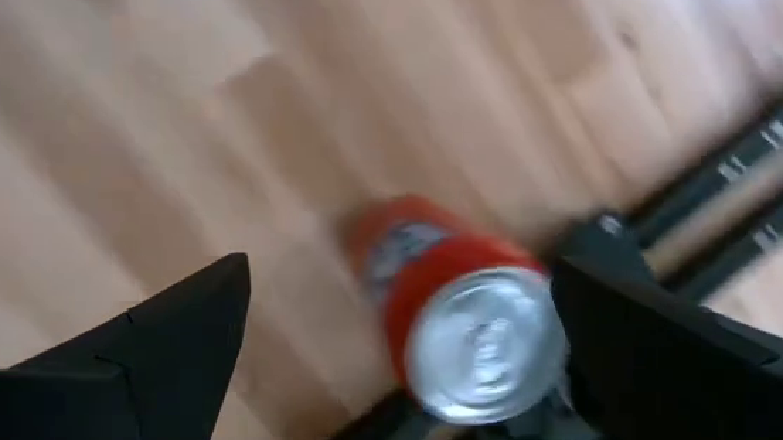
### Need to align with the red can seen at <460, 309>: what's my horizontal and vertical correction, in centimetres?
right: 1.8 centimetres, then down: 2.8 centimetres

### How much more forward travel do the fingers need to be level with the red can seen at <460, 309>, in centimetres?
2.6 centimetres

